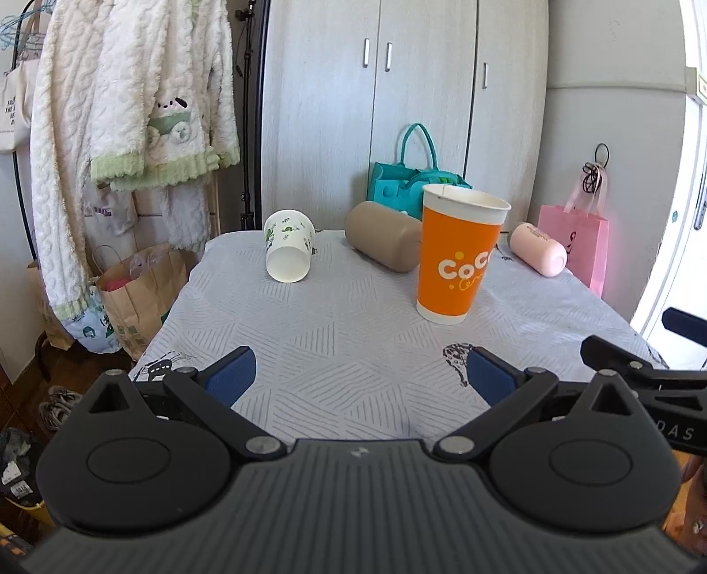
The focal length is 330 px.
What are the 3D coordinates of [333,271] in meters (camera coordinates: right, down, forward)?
(-0.031, -0.002, 0.433)

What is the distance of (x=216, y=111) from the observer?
79.9 centimetres

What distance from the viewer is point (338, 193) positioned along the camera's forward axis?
41.45 inches

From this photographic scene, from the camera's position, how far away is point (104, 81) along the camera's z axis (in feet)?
1.327

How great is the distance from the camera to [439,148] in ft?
3.430

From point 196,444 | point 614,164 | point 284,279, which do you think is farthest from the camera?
point 614,164

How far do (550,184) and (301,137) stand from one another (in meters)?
0.948

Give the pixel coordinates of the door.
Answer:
(690,186)

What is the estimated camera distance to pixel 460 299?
1.069 feet

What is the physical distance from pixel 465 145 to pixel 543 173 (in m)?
0.386

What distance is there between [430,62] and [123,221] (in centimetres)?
123.8

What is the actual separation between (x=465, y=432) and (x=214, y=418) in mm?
58

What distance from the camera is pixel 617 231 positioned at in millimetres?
770

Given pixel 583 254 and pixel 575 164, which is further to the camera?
pixel 575 164

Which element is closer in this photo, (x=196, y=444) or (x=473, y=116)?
(x=196, y=444)

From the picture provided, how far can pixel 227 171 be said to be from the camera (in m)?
1.116

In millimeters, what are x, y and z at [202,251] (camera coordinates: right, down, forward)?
(-560, -76, 1099)

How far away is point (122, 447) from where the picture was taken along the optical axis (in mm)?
48
